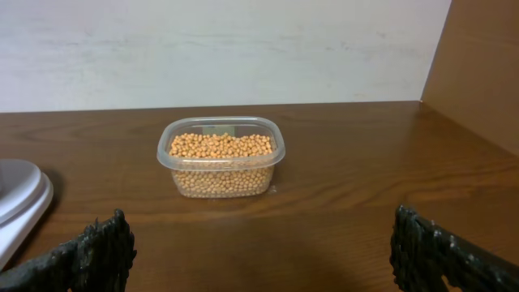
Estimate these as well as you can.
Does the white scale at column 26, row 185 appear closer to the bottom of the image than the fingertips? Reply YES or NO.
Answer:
NO
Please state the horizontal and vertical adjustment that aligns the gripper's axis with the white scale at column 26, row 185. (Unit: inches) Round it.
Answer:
left: 11, then down: 4
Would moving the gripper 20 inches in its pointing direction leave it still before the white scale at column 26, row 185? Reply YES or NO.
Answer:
NO
